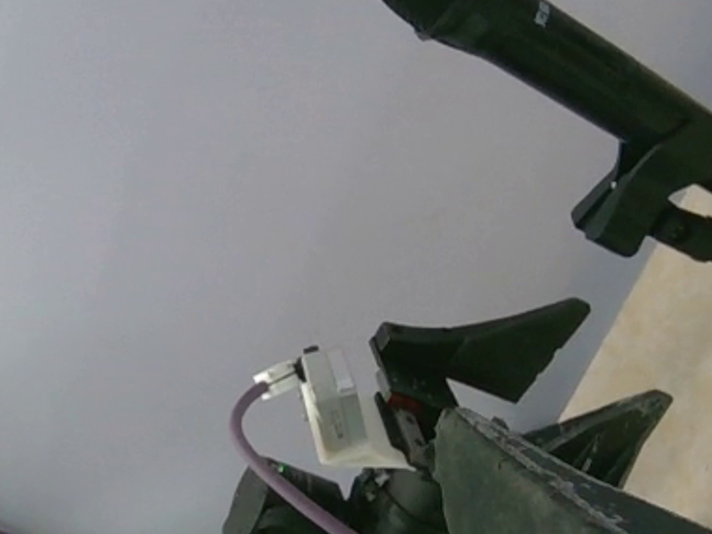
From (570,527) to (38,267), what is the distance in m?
0.685

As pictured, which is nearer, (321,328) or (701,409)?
(701,409)

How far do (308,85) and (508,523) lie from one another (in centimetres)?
63.3

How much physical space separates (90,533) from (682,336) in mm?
585

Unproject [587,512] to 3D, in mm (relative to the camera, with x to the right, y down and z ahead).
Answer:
(26, 29, 99)

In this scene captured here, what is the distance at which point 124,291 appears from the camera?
2.407 feet

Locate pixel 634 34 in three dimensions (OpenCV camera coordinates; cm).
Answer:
(23.8, -20.3, 77.1)

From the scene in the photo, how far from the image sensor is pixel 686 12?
776mm

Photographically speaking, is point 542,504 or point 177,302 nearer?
point 542,504

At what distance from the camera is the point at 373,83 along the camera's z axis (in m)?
0.730

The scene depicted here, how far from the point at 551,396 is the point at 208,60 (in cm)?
46.9

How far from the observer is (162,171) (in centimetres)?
70.9

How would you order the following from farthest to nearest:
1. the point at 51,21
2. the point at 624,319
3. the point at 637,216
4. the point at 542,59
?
the point at 624,319 > the point at 51,21 > the point at 637,216 > the point at 542,59

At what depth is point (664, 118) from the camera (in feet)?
1.430

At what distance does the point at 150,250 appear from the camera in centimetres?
72.8

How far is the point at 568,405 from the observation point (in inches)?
31.91

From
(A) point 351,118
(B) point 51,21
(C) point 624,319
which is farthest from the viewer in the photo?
(C) point 624,319

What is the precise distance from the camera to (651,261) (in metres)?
0.780

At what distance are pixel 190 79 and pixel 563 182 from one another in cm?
35.6

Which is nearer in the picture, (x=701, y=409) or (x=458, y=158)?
(x=701, y=409)

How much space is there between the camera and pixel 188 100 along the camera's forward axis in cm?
69.7

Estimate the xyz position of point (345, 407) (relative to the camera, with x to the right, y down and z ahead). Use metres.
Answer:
(-0.007, 0.074, 0.431)

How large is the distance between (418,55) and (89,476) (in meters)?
0.511
